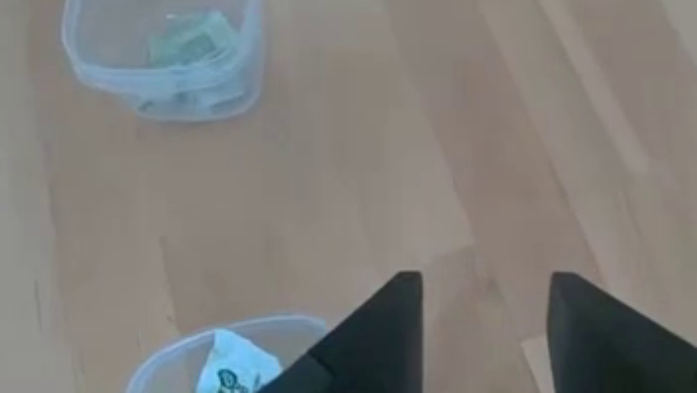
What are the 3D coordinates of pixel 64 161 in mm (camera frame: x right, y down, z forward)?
(-137, -17, 331)

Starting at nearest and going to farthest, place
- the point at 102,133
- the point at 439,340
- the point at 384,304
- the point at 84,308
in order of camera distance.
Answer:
the point at 384,304, the point at 439,340, the point at 84,308, the point at 102,133

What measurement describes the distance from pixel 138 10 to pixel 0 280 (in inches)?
5.55

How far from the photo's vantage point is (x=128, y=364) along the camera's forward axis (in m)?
0.29

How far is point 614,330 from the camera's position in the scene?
78 mm

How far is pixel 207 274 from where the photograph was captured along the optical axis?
29.9cm

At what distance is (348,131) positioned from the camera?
320 millimetres

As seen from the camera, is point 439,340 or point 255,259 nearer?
point 439,340

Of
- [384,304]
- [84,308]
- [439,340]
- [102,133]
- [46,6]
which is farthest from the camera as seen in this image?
[46,6]

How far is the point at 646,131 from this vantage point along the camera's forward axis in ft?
0.99

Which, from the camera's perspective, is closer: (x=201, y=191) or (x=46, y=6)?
(x=201, y=191)

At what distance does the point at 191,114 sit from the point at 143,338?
0.11 meters

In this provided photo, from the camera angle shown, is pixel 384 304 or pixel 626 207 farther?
pixel 626 207

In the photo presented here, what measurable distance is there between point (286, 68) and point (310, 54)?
0.57 inches

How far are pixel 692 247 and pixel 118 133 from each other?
28.0cm

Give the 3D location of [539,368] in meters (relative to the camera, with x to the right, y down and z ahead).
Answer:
(0.081, 0.073, 0.264)

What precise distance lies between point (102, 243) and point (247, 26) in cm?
12.0

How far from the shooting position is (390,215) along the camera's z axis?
30.0cm

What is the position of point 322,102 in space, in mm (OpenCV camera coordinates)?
(-12, -47, 329)

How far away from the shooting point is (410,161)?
31.0 cm

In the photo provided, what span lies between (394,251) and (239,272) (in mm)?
71

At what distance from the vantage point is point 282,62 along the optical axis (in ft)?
1.12

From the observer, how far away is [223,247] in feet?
0.99
